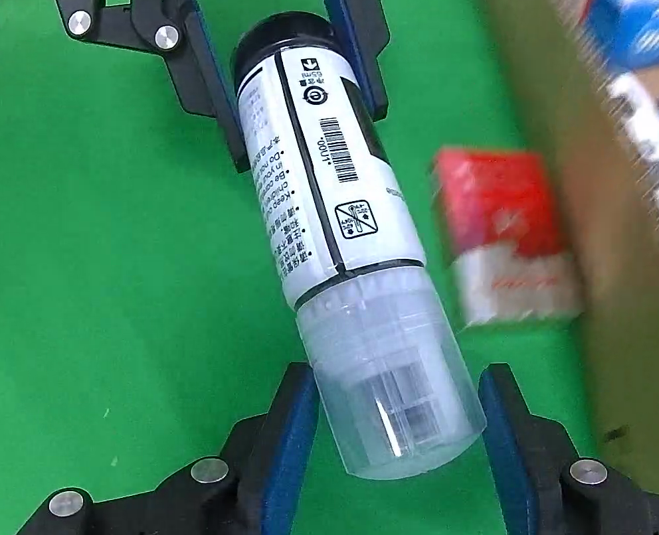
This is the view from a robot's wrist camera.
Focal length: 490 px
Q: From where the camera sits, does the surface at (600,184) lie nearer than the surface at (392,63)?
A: Yes.
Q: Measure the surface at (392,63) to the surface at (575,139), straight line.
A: ~0.119 m
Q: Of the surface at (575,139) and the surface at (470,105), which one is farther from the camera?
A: The surface at (470,105) is farther.
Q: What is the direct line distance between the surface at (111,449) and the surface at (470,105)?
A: Approximately 0.244 m.
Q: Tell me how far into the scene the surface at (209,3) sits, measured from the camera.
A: About 0.278 m from the camera.
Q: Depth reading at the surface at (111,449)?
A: It's roughly 0.172 m from the lens.
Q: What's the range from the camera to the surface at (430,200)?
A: Its depth is about 0.229 m.
